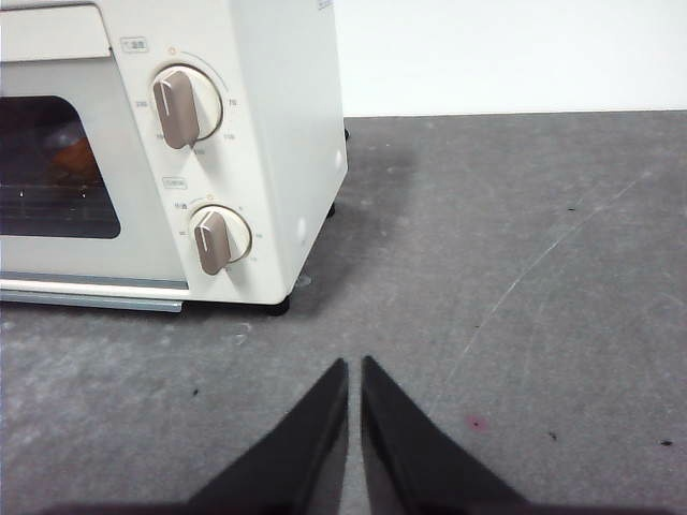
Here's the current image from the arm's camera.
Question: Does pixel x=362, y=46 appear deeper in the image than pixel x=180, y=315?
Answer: yes

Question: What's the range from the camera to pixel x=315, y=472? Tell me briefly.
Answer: About 7.3 cm from the camera.

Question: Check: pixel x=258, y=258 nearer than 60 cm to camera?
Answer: yes

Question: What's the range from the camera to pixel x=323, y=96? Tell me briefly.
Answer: Roughly 35.7 cm from the viewpoint.

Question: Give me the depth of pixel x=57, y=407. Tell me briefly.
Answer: The camera is 27.8 cm from pixel x=57, y=407.

